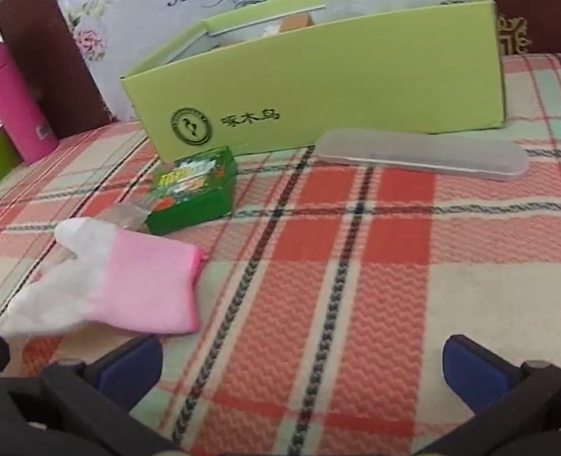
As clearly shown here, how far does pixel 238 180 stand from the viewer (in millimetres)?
313

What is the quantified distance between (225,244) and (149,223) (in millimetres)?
65

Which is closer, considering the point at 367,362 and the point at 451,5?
the point at 367,362

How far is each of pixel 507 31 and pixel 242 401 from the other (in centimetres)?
39.4

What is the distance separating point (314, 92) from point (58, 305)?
206 mm

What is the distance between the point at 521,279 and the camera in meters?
0.174

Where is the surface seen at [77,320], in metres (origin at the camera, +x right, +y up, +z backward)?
(-0.104, -0.047, -0.204)

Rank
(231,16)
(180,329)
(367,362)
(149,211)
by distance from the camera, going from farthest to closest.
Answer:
(231,16)
(149,211)
(180,329)
(367,362)

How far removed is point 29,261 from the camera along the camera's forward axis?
0.329 meters

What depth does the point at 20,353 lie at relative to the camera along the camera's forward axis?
0.786ft

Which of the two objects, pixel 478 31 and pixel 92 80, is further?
pixel 92 80

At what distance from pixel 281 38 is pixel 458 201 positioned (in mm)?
149

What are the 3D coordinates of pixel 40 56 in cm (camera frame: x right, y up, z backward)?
(-35.3, 24.9, -53.7)

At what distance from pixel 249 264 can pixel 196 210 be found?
6.5 cm

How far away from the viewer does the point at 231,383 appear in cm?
18.0

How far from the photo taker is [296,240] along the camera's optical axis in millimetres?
242

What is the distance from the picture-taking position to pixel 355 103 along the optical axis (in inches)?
11.11

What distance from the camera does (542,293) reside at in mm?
164

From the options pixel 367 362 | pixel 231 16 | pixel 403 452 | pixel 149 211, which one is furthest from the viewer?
pixel 231 16

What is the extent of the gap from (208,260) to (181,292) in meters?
0.036

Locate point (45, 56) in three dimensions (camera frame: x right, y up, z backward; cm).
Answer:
(-34.2, 24.6, -53.4)

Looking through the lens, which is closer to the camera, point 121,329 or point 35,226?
point 121,329

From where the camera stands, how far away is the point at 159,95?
12.64 inches
